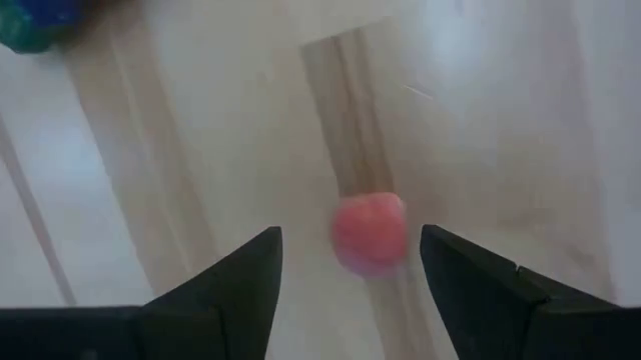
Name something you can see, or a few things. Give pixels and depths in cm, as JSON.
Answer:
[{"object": "small pink-red ball", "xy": [370, 232], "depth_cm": 12.1}]

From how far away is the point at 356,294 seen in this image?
0.13 metres

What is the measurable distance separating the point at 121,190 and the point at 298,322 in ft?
0.30

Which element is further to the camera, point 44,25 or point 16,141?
point 16,141

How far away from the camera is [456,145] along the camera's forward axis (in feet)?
0.37

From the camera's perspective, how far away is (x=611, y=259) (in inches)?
4.53

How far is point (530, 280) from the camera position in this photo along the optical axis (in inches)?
2.63

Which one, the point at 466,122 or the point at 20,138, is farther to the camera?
the point at 20,138

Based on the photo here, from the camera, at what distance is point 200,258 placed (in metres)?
0.13

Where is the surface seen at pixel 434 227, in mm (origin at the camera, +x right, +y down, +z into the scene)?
(35, 14, 103)

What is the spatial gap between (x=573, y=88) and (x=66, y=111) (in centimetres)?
18.6

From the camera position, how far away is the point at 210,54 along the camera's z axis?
0.387ft

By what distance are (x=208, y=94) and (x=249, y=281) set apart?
0.08m

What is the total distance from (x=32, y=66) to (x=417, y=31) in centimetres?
14.6

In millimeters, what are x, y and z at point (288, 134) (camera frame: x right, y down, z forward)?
(-12, -18, 120)

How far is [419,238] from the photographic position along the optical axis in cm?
12.2

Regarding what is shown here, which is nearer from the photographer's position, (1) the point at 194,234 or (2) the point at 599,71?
(2) the point at 599,71

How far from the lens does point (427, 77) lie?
11.1cm
